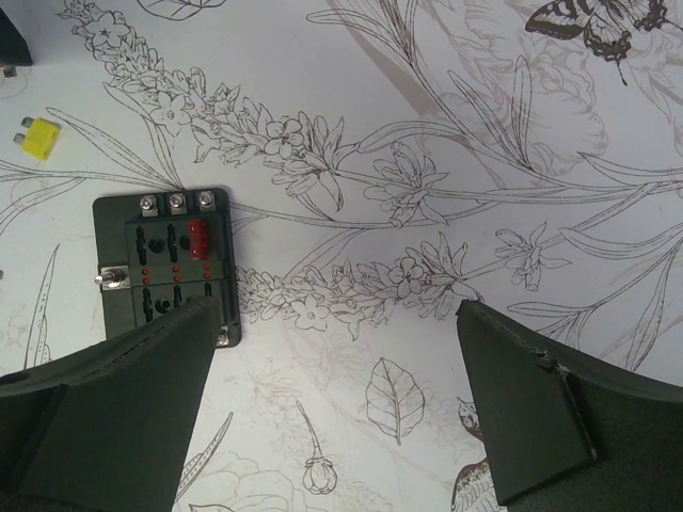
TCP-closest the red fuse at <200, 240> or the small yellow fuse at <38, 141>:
red fuse
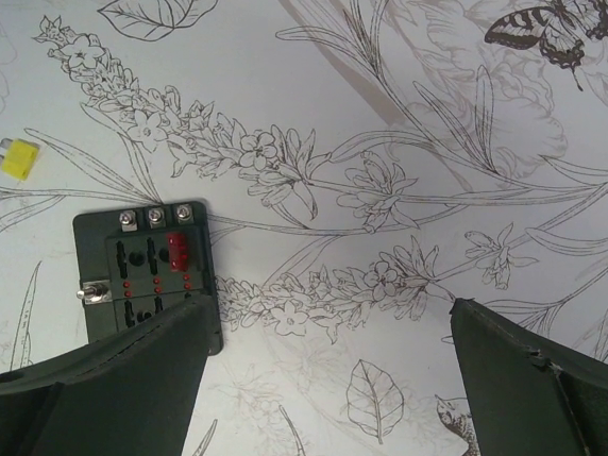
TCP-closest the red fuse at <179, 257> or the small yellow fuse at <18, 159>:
red fuse
